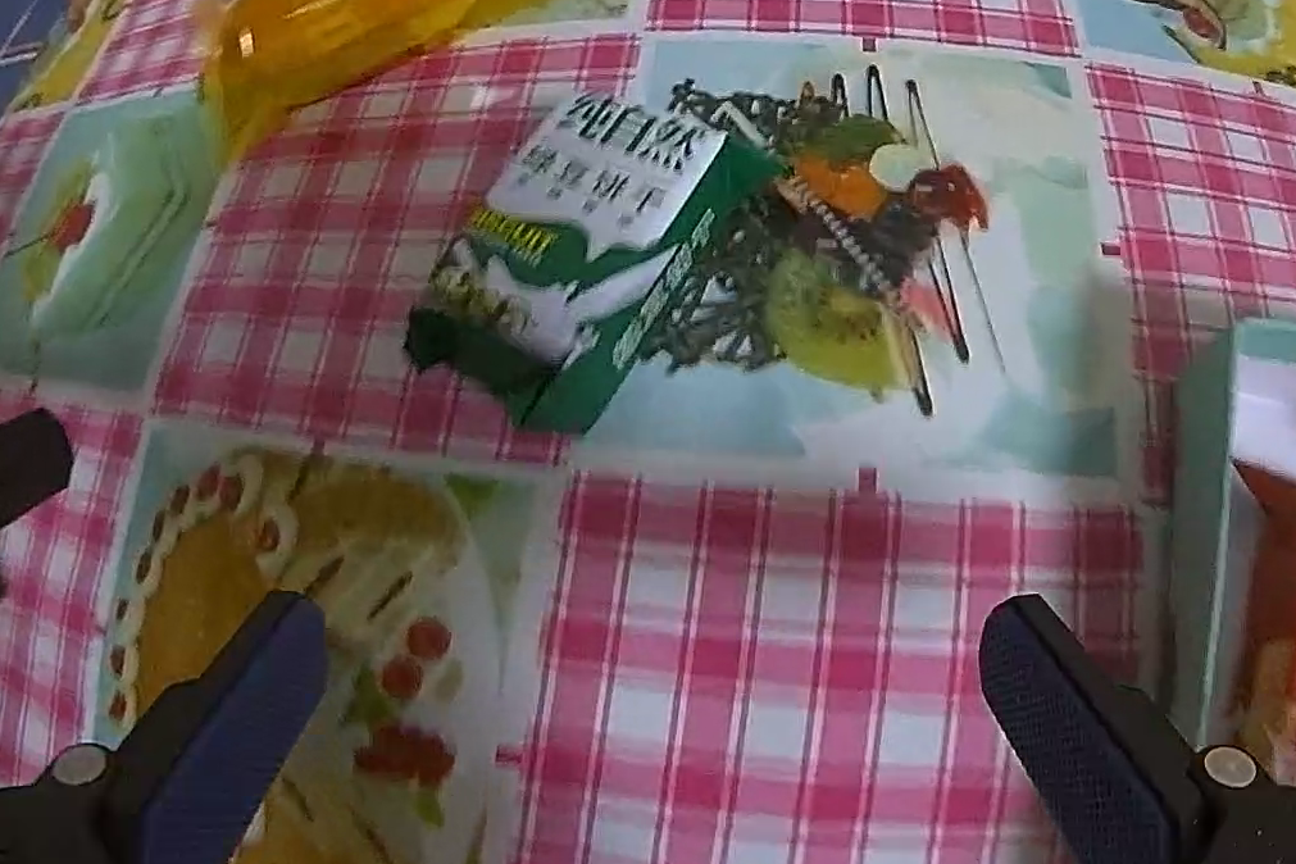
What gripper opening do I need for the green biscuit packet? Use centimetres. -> 4.5 cm, roughly.
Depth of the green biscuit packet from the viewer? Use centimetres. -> Estimated at 15.1 cm.
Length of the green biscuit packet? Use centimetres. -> Looks like 7.1 cm.
